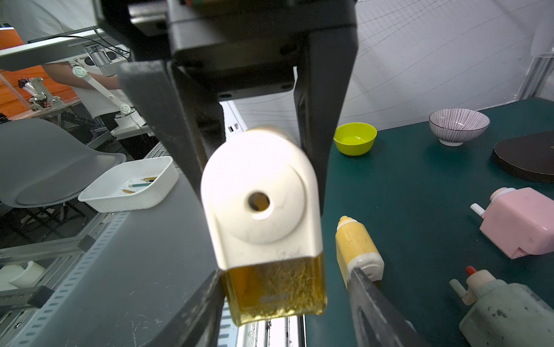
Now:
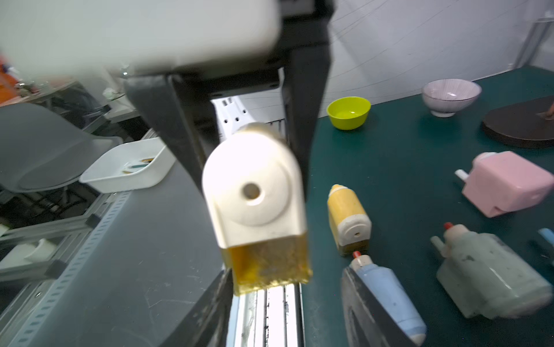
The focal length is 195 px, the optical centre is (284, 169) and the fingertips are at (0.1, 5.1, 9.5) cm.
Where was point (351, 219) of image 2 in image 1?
[363, 258]
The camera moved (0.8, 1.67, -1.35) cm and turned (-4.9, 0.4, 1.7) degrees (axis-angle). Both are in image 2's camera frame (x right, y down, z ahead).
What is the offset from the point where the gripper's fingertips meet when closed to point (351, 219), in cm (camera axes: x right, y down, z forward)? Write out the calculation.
Match in image 1: (363, 258)
Lens distortion: small, but non-square pixels can throw off triangulation
Depth: about 26.8 cm
Right of the camera: about 9.3 cm
Down from the camera: about 6.4 cm
Offset = (right, down, depth) - fingertips = (9.3, 6.4, 26.8) - (0.1, 5.1, 9.5) = (9.2, 1.3, 17.3) cm
Is that point where the fingertips would close? no
